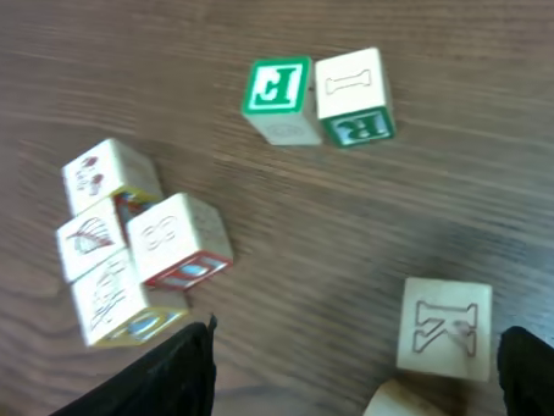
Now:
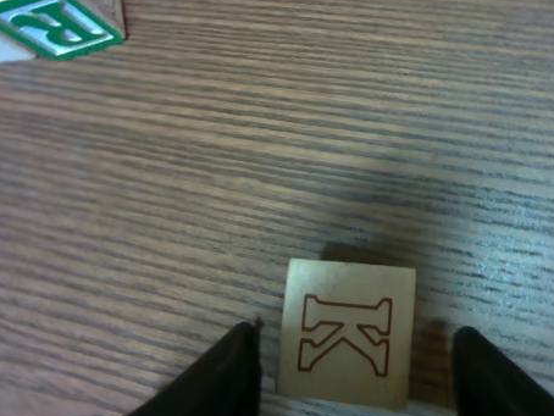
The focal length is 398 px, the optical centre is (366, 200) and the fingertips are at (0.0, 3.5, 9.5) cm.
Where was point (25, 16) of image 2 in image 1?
[348, 121]
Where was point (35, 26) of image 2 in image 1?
[348, 127]
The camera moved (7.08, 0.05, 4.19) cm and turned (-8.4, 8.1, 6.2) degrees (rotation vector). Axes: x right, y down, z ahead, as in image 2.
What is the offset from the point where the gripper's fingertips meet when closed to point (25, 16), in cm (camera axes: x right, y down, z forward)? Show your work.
Same point in image 1: (348, 121)
Lens distortion: small
With the camera's turn undone = (348, 121) rotated by (8.4, -8.1, -6.2) degrees = (277, 62)
Shift in x = 277 − 25 = 252 px
Pixels from centre = 277 − 366 = -89 px
Depth = (focal length × move right − pixels from centre × move ahead) ÷ shift = (398 × 7.08 − (-89) × 4.19) ÷ 252 = (2817.84 − (-372.91)) ÷ 252 = 3190.75 ÷ 252 = 12.7 cm
Right of the camera ≈ -11.0 cm
Down from the camera ≈ -6.0 cm
Offset = (right, down, depth) − fingertips = (-11.0, -6.0, 12.7) − (0.0, 3.5, 9.5) = (-11.0, -9.5, 3.2) cm
Between the fingers? no
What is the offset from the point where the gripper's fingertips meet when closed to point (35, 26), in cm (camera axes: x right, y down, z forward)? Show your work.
Same point in image 1: (348, 127)
Lens distortion: small
With the camera's turn undone = (348, 127) rotated by (8.4, -8.1, -6.2) degrees = (277, 68)
Shift in x = 277 − 35 = 242 px
Pixels from centre = 277 − 366 = -89 px
Depth = (focal length × move right − pixels from centre × move ahead) ÷ shift = (398 × 7.08 − (-89) × 4.19) ÷ 242 = (2817.84 − (-372.91)) ÷ 242 = 3190.75 ÷ 242 = 13.2 cm
Right of the camera ≈ -11.1 cm
Down from the camera ≈ -5.9 cm
Offset = (right, down, depth) − fingertips = (-11.1, -5.9, 13.2) − (0.0, 3.5, 9.5) = (-11.1, -9.4, 3.7) cm
Between the fingers? no
